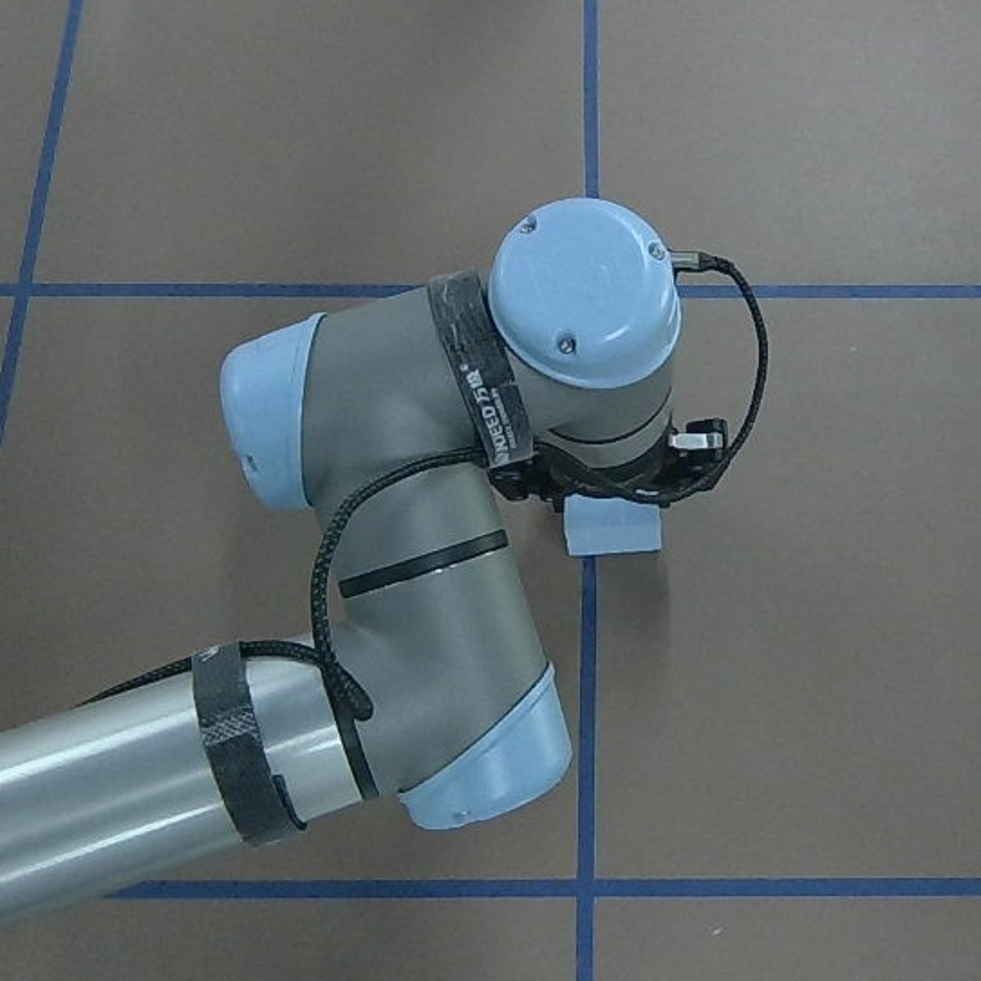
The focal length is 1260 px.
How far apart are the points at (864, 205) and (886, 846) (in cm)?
45.1
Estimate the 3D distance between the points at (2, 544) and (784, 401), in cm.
52.7
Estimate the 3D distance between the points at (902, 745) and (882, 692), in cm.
3.4
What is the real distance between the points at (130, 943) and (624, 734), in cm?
31.3
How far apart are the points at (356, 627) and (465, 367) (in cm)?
11.8
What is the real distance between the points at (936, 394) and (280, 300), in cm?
46.5
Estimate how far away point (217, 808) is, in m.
0.492
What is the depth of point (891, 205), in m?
0.930
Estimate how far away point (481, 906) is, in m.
0.756
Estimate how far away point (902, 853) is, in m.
0.765
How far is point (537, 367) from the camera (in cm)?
52.0
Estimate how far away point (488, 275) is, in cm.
52.2
